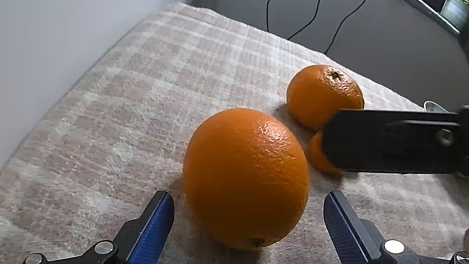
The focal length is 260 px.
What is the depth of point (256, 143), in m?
0.11
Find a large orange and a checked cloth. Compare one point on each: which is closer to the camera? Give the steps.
Large orange: at (245, 176), depth ≈ 10.1 cm
Checked cloth: at (91, 142), depth ≈ 14.2 cm
Comparison: 10.1 < 14.2
Answer: large orange
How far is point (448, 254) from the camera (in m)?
0.17
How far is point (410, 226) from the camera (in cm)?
18.4
